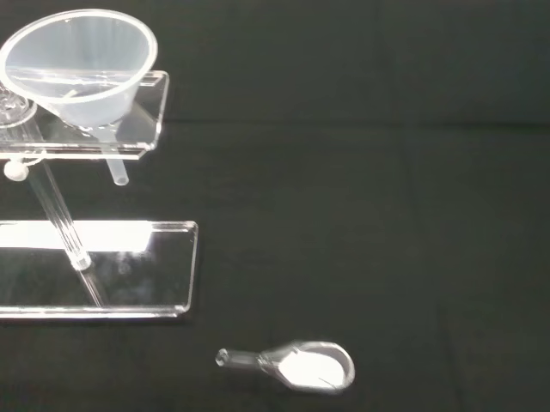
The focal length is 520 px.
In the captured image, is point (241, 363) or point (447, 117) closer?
point (241, 363)

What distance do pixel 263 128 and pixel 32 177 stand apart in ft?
0.952

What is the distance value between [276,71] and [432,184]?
0.843ft

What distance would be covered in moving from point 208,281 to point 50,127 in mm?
202

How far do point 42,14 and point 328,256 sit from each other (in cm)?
56.4

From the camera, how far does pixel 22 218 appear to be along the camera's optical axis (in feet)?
1.692

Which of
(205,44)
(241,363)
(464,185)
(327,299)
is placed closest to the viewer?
(241,363)

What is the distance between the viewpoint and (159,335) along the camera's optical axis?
1.437 feet

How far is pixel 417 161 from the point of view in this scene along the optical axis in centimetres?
57.9

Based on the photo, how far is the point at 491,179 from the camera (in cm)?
56.3

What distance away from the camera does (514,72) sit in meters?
0.690

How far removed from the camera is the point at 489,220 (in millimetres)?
526

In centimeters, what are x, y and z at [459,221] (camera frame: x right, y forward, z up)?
(18.0, 52.4, -1.5)

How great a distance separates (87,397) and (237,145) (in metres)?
0.302

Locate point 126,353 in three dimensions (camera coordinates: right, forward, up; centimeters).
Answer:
(-12.2, 42.7, -11.9)

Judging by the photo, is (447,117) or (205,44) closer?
(447,117)

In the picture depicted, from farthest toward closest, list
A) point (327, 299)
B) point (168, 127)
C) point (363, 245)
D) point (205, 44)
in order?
point (205, 44)
point (168, 127)
point (363, 245)
point (327, 299)

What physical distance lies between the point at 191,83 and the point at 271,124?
12.6 centimetres

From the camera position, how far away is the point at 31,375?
1.358ft

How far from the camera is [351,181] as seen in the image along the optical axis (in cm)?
55.8

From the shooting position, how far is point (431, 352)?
43.4 cm

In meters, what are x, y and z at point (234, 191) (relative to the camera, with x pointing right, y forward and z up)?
(-0.045, 0.544, 0.016)
